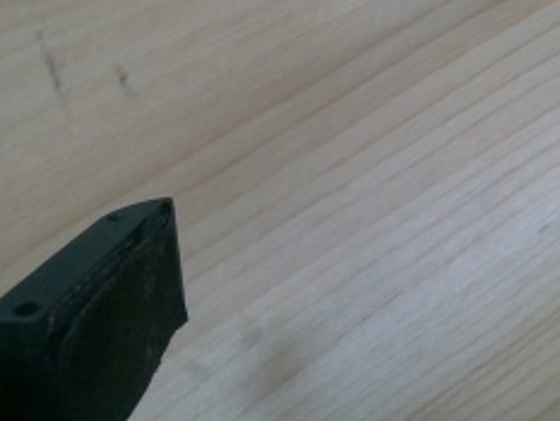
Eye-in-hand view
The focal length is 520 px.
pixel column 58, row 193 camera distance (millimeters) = 175
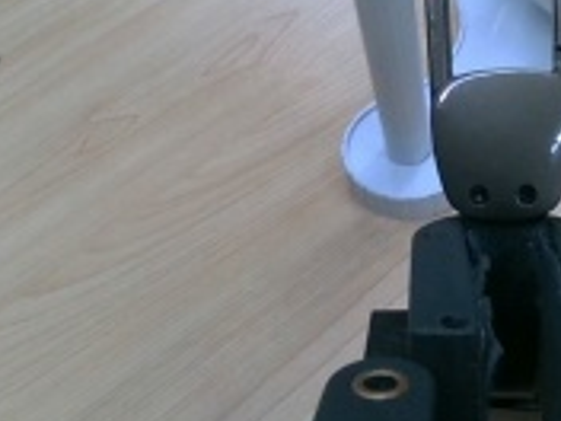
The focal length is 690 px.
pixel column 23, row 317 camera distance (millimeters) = 312
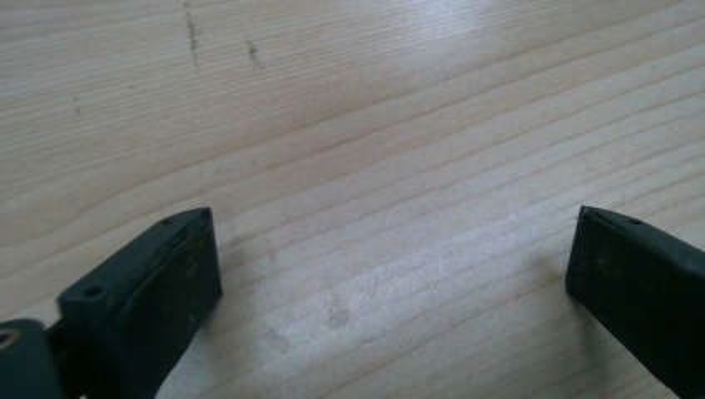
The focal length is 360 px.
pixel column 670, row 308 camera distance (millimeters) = 61
